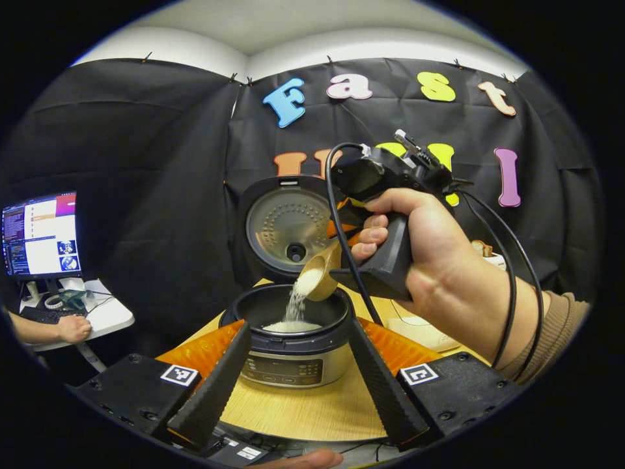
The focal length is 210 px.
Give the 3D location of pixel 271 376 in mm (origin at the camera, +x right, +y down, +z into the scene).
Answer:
(-52, 217, 211)

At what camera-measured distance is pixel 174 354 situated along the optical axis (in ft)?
0.243

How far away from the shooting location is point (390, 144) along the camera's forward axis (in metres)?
0.708

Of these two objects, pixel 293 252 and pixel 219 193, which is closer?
pixel 293 252

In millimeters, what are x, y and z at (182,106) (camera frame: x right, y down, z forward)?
(-598, -685, 639)

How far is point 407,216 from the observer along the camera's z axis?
156mm

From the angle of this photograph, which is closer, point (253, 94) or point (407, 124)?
point (407, 124)

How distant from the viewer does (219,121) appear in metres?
0.822

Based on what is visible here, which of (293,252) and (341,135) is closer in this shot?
(293,252)

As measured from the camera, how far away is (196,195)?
0.799 metres

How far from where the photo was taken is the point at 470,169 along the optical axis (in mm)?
601

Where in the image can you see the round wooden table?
(306, 411)

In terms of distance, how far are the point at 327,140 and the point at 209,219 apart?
662mm

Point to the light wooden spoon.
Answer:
(321,275)

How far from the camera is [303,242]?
1.278ft

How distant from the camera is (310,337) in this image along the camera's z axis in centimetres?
22.9

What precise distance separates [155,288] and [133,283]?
0.110 metres

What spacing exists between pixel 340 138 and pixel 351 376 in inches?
35.75

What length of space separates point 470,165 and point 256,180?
0.924 meters

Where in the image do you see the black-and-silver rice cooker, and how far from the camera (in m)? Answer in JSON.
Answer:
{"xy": [293, 338], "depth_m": 0.223}
